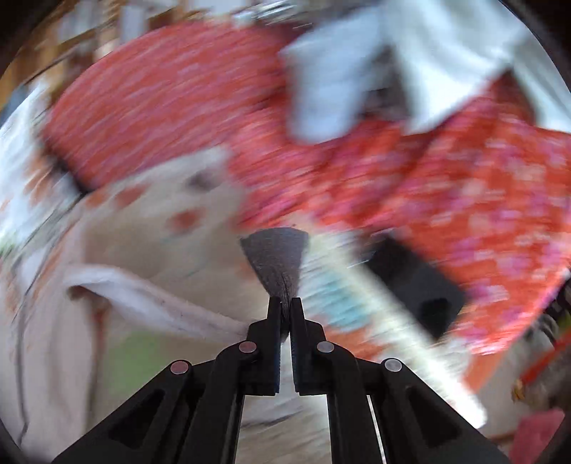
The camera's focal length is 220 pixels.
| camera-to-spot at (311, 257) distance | 310mm |
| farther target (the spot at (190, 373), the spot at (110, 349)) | the spot at (110, 349) |
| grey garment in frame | yes |
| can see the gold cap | no |
